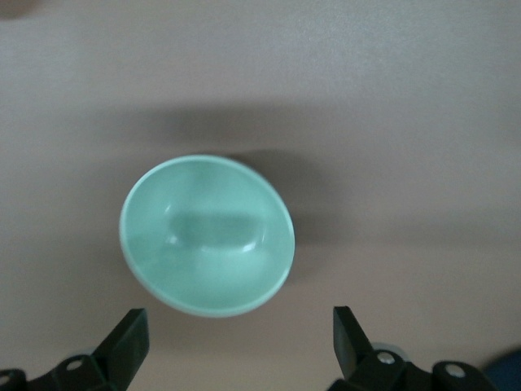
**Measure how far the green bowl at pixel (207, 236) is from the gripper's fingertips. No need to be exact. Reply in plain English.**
Straight-line range from the fingertips to the green bowl at pixel (207, 236): 5in.

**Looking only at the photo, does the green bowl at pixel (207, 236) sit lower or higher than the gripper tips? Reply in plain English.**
The green bowl at pixel (207, 236) is higher in the photo.

